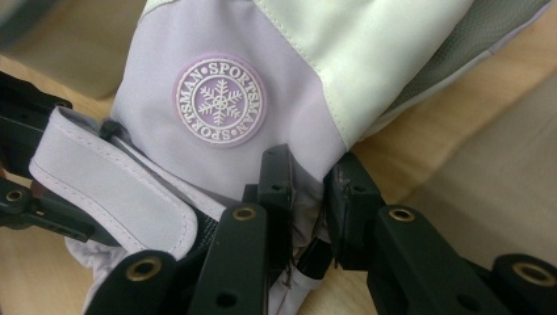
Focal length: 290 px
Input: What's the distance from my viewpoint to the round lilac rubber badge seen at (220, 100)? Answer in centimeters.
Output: Roughly 9.3 centimeters from the viewpoint.
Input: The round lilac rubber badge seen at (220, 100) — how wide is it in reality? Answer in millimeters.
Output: Looks like 29 millimeters.
